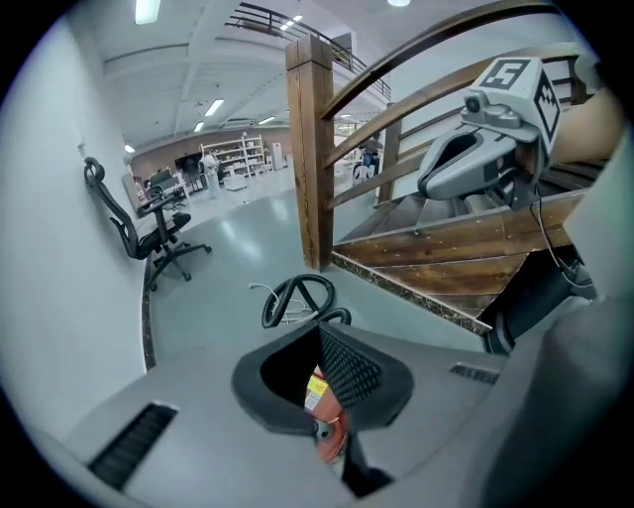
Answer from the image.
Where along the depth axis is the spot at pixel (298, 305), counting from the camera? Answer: approximately 84.9 cm
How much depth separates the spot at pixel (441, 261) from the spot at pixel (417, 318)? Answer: approximately 12.3 cm
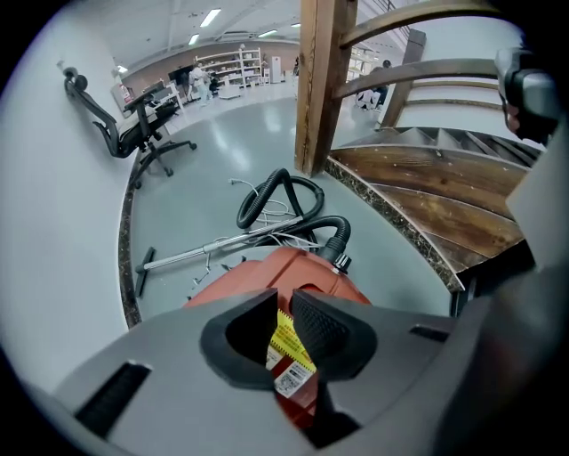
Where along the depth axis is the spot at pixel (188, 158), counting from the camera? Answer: approximately 96.6 cm
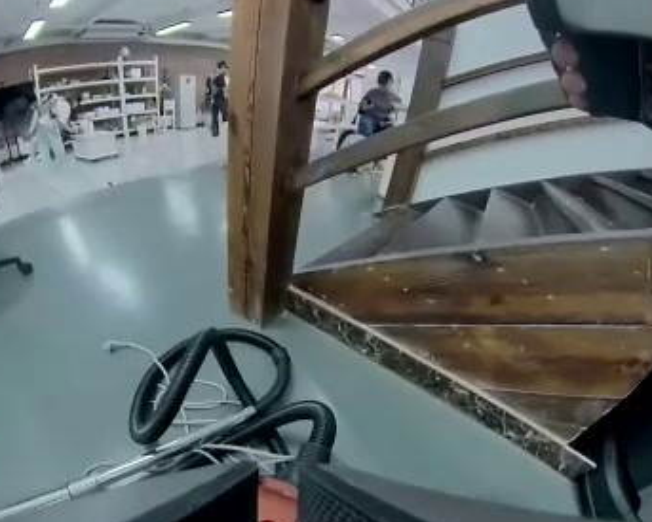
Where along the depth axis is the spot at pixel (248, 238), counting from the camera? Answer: approximately 78.8 cm
